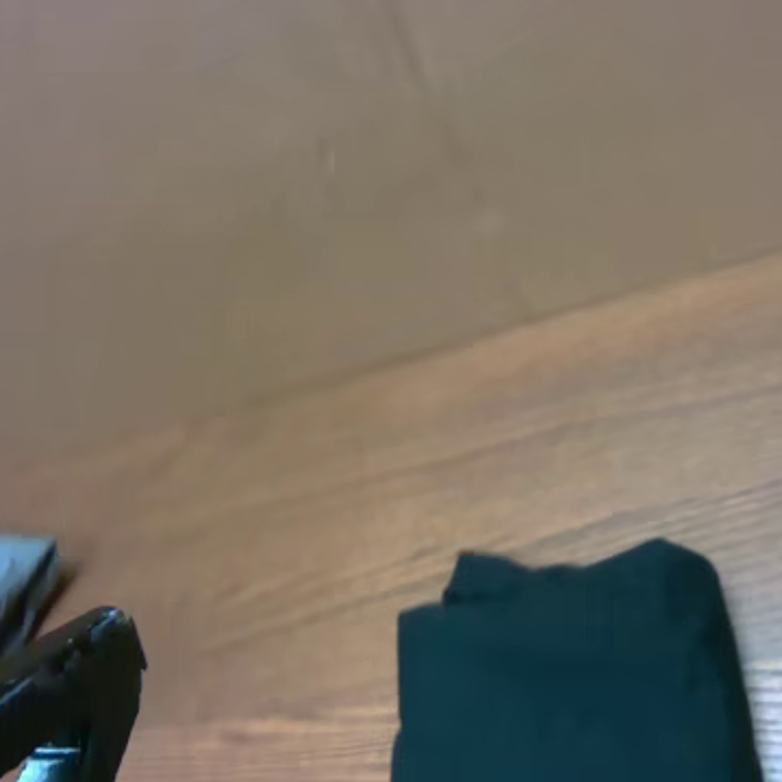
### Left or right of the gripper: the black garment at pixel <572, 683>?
right

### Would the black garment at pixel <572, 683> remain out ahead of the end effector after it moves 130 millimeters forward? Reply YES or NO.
YES

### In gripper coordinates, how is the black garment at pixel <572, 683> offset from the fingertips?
right: 55 millimeters, then down: 230 millimeters, then forward: 207 millimeters

